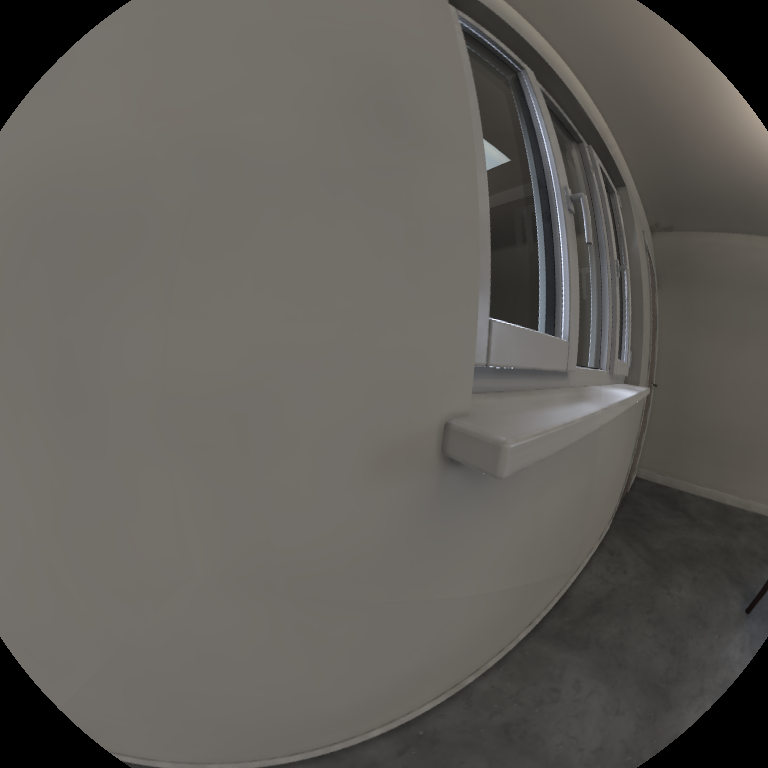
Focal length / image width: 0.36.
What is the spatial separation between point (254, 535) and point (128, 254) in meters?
0.176

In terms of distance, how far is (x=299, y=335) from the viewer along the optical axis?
0.471 feet

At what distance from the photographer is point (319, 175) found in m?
0.131

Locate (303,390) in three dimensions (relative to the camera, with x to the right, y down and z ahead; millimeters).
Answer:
(-45, 4, 149)

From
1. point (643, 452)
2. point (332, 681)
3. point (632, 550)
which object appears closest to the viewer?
point (332, 681)

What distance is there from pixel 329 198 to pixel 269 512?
0.632 ft

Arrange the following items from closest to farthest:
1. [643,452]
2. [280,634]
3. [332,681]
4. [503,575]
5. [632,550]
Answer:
[280,634], [332,681], [503,575], [632,550], [643,452]

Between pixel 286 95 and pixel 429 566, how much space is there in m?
0.414

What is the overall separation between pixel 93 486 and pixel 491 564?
0.435 metres

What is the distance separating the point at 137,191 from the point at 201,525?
7.58 inches

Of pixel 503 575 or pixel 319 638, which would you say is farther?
pixel 503 575

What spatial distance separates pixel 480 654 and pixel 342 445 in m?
0.816

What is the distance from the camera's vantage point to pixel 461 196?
189mm

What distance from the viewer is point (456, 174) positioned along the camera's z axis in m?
0.183

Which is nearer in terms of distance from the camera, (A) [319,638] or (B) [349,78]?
(B) [349,78]

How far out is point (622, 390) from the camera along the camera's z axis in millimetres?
602

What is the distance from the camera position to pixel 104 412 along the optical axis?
90mm

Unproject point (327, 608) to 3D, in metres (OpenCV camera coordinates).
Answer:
(-0.048, 0.192, 0.179)

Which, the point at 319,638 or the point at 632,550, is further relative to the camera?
the point at 632,550

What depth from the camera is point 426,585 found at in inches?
9.50

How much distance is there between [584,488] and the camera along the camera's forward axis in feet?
1.713

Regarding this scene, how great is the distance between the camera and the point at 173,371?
0.110 meters

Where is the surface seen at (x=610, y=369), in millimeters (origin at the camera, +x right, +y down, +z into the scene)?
(802, -51, 752)
